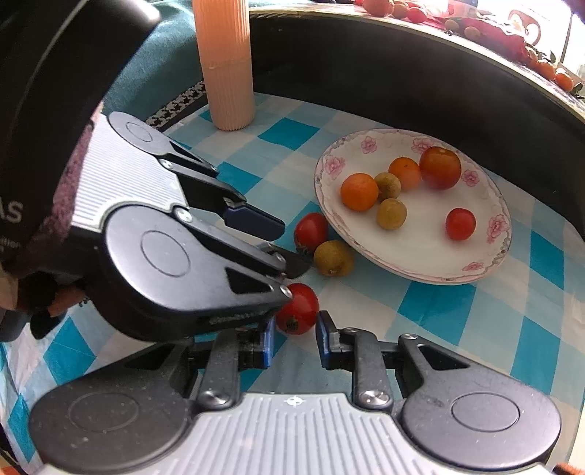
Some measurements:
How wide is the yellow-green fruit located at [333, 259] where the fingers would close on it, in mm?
Maybe 28 mm.

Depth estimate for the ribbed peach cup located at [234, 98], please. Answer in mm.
Roughly 275 mm.

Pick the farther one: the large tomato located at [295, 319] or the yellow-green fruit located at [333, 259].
It's the yellow-green fruit.

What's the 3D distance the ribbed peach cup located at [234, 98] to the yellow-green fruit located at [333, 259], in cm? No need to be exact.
roughly 23 cm

